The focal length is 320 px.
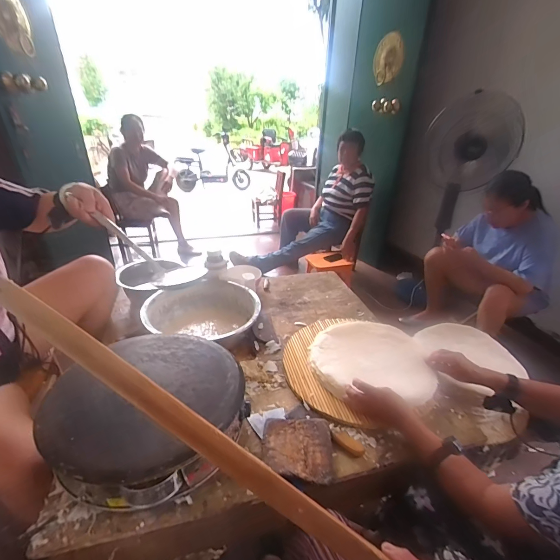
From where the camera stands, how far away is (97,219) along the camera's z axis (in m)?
0.699

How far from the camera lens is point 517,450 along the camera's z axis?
3.591ft

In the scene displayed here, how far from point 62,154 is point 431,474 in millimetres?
2464

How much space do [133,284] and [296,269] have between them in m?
1.729

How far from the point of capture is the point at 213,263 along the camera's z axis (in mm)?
1190

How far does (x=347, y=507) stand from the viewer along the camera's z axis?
0.990 meters

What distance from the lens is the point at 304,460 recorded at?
0.637 m

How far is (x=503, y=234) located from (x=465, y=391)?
0.836 metres

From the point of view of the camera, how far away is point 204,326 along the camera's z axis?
3.502 ft

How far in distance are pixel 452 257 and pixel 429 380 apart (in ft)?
2.839

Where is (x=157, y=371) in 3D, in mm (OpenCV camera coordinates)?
(-260, 197, 661)

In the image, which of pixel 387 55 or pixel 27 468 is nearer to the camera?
pixel 27 468

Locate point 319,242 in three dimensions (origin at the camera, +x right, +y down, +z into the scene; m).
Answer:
(0.316, -0.287, 2.558)

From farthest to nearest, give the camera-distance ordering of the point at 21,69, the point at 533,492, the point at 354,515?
1. the point at 21,69
2. the point at 354,515
3. the point at 533,492

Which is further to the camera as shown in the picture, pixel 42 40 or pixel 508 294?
pixel 42 40

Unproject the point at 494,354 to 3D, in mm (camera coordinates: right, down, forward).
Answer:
(727, 256, 1041)

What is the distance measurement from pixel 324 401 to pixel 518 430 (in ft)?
2.200

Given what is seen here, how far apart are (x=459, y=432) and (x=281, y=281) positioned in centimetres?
88.6

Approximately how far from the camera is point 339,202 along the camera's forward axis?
7.657 feet

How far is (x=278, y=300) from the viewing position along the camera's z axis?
4.227 ft

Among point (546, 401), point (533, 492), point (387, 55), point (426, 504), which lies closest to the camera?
point (533, 492)

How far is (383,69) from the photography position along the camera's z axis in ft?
7.379
